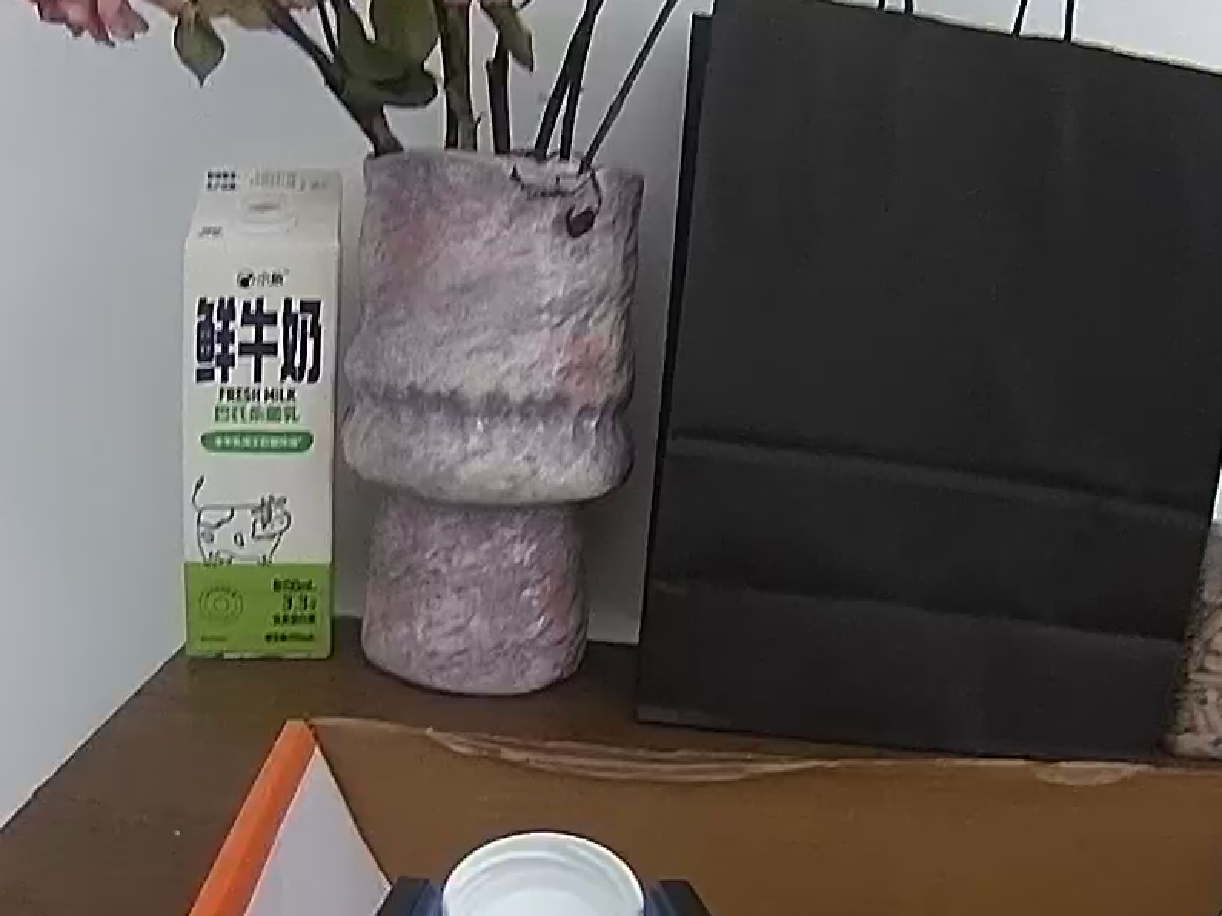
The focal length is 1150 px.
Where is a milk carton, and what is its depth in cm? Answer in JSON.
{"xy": [260, 315], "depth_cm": 49.3}
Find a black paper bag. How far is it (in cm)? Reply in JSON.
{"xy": [959, 260], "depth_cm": 44.6}
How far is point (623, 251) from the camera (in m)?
0.48
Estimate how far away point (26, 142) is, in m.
0.57
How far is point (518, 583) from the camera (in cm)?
51.6
